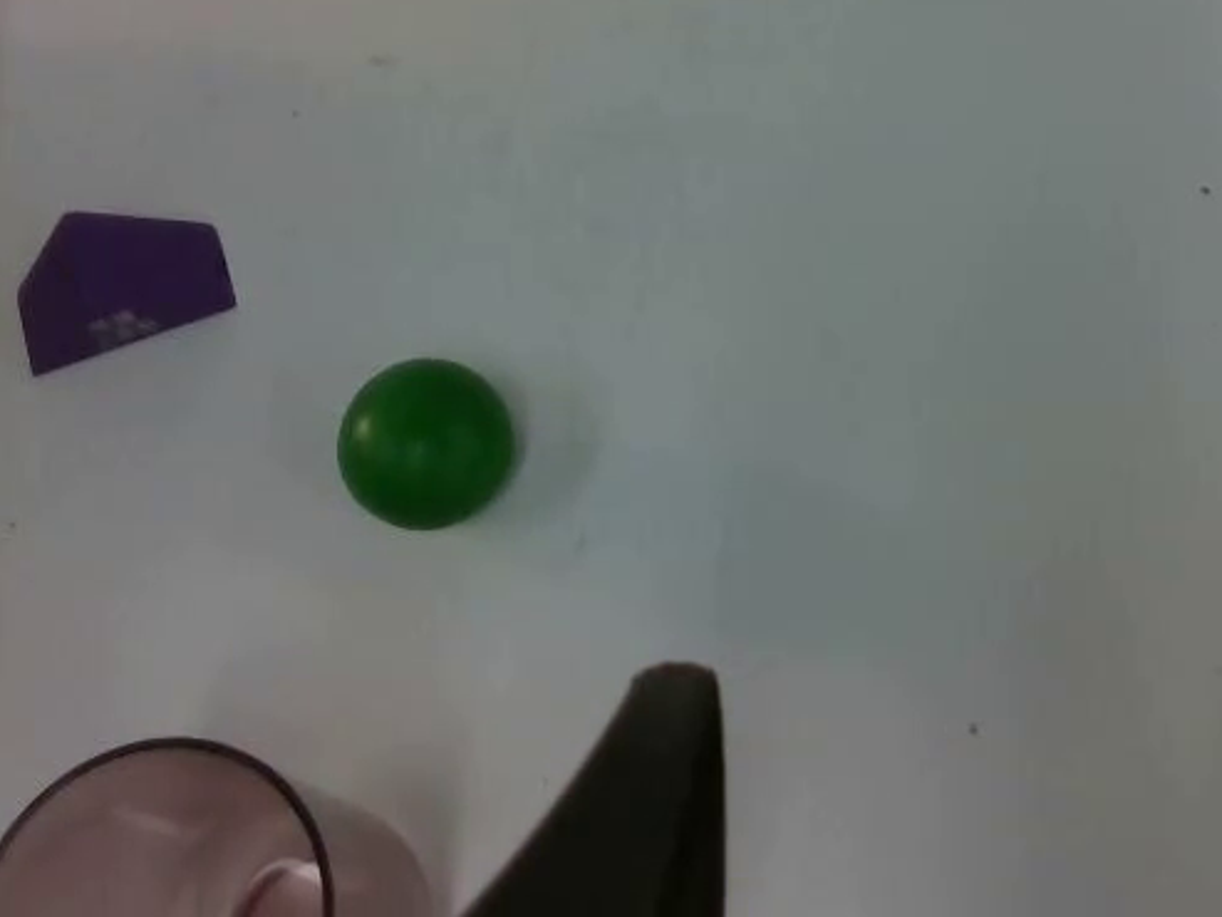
To pick up the green ball, how wide is it across? [cm] Roughly is fine. Spell it out.
four centimetres
Guess how far the green ball is from the lens. [cm] Roughly is fine. Spell it out.
thirty-eight centimetres
